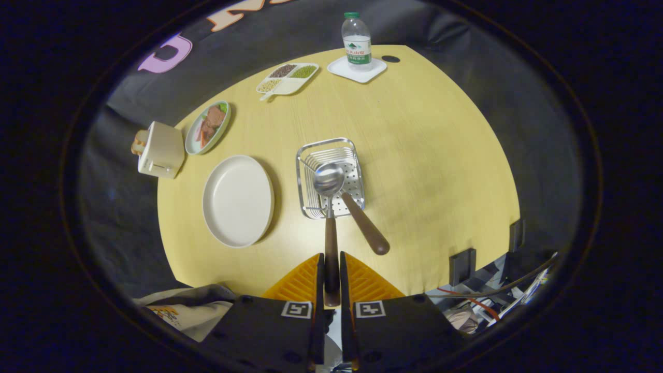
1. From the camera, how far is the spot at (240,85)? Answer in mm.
421 mm
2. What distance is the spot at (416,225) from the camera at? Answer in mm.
271 mm
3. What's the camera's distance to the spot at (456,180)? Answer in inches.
10.5 in
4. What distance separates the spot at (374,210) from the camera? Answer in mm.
286 mm
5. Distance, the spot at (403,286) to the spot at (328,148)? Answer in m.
0.340 m
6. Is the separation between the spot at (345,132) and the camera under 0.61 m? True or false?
True
